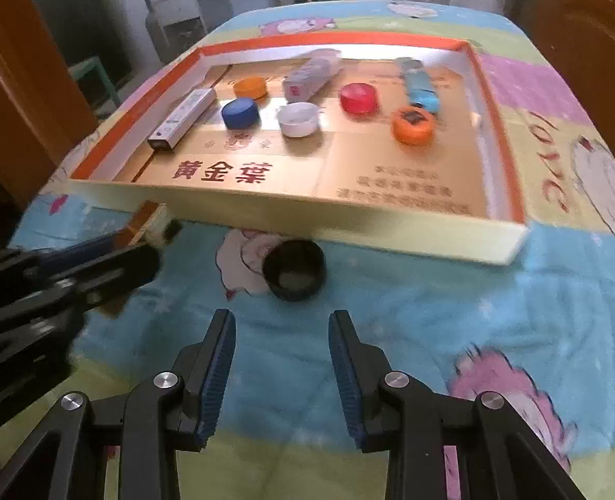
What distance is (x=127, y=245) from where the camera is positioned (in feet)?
0.422

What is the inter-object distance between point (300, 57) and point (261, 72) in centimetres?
4.5

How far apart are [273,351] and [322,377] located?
2.5 cm

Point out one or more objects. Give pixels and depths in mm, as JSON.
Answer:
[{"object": "table", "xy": [551, 295], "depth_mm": 129}, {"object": "black cap", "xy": [294, 277], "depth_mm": 155}, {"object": "cartoon-printed cloth", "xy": [447, 306], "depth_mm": 136}]

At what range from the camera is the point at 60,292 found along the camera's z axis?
88mm

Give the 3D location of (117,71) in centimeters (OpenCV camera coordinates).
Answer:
(-158.8, -150.5, 207.1)

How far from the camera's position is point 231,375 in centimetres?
13.4

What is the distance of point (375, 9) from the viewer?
1.335 feet

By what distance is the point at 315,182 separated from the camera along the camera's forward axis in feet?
0.628

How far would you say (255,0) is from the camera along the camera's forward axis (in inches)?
58.87

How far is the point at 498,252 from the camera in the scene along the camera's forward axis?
5.28 inches

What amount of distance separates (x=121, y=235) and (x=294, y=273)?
3.40 inches

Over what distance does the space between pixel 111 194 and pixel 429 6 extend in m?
0.565

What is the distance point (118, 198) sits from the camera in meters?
0.194

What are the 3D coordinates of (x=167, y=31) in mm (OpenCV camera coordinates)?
(-866, -1381, 1546)

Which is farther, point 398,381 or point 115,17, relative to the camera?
point 115,17

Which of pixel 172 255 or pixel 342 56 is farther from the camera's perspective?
pixel 342 56

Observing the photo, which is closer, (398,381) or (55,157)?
(398,381)
